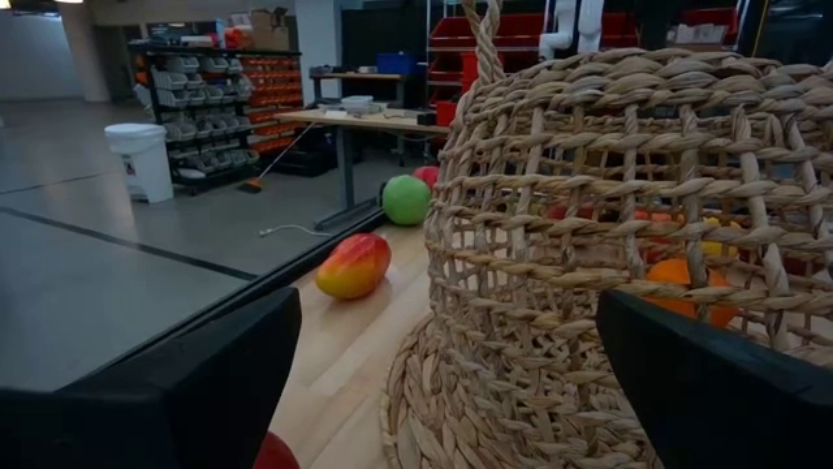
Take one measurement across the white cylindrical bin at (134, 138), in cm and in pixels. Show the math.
Real span: about 52.4 cm
Edge pixels: (134, 124), (144, 199)
Span in the image = sqrt((144 - 134)^2 + (199 - 124)^2) = 76 px
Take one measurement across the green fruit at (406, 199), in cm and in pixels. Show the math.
Real span: about 7.3 cm
Edge pixels: (406, 176), (406, 224)
Span in the image = 224 - 176 = 48 px
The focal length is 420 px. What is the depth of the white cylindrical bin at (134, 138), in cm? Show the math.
Distance from the camera = focal length * real span / span in the image = 420 * 52.4 / 76 = 289.6 cm
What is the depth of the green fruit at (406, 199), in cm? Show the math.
Distance from the camera = focal length * real span / span in the image = 420 * 7.3 / 48 = 63.9 cm
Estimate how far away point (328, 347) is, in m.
0.380
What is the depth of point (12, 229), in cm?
260.0
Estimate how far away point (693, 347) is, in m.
0.076
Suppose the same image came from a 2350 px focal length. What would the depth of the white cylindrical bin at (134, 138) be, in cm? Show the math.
Distance from the camera = focal length * real span / span in the image = 2350 * 52.4 / 76 = 1620.3 cm
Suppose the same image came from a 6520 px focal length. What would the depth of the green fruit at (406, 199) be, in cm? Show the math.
Distance from the camera = focal length * real span / span in the image = 6520 * 7.3 / 48 = 991.6 cm
